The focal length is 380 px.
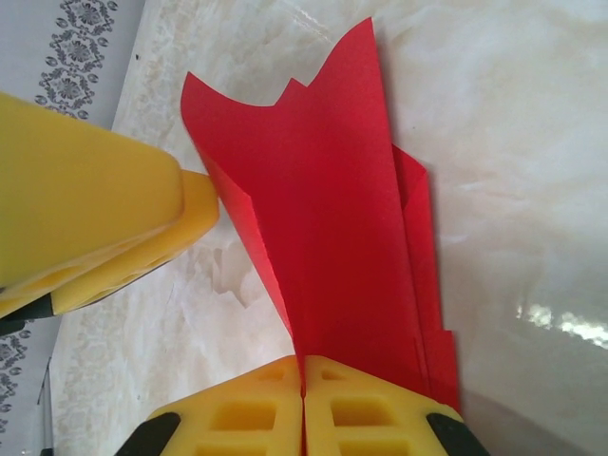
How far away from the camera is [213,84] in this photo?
240 mm

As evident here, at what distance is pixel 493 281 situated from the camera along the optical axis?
3.07 inches

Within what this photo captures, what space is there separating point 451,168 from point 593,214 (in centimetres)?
3.2

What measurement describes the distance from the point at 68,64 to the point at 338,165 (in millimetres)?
577

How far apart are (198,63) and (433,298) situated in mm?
260

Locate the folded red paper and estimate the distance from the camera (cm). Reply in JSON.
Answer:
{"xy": [332, 238], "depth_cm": 11.1}

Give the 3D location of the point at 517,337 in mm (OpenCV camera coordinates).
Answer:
(42, 21, 72)

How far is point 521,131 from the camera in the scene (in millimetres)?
80

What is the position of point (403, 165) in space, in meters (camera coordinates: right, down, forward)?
(0.027, -0.018, 0.101)

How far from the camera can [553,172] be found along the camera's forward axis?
0.241 ft

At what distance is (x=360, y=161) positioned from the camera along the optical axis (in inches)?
4.32

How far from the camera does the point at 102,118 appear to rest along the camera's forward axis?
55.0 centimetres

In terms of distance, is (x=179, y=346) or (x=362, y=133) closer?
(x=362, y=133)

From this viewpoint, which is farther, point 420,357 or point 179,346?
point 179,346

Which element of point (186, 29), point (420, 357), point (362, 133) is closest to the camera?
point (420, 357)

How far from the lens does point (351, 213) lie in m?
0.108

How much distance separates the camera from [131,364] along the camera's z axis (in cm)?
24.8

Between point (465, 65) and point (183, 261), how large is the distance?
17.4 centimetres
